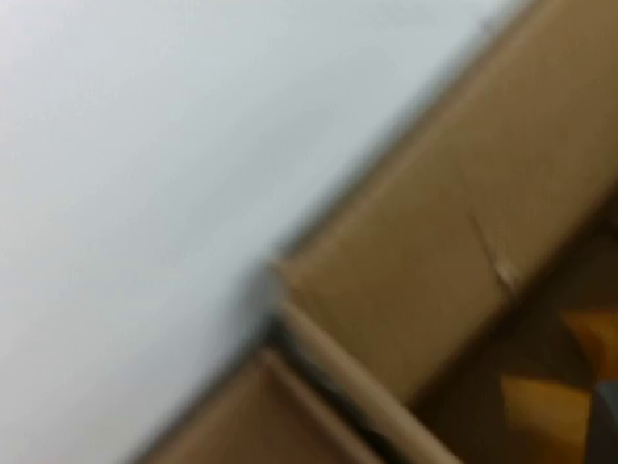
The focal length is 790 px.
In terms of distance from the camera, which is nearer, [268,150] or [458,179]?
[268,150]

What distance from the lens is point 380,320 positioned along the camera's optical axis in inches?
13.32

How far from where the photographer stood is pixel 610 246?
17.10 inches

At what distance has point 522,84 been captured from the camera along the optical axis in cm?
31.2

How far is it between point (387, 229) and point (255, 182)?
0.06 metres

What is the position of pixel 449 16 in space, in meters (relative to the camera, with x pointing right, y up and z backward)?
(0.051, 0.078, -0.288)

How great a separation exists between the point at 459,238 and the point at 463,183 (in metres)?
0.03

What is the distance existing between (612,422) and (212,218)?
181 millimetres

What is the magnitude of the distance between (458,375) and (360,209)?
0.17m

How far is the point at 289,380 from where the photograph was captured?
1.011 feet

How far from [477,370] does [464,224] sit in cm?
11.4

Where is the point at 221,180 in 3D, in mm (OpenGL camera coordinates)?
(-28, 17, -256)

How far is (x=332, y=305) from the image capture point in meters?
0.31

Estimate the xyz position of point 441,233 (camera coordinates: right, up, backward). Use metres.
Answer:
(0.056, -0.001, -0.334)

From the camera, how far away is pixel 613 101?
0.37m

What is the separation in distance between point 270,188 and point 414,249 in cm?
8.1

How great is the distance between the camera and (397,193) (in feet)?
0.99

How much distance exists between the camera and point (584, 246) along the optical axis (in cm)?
43.8

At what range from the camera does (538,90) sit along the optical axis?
0.32m
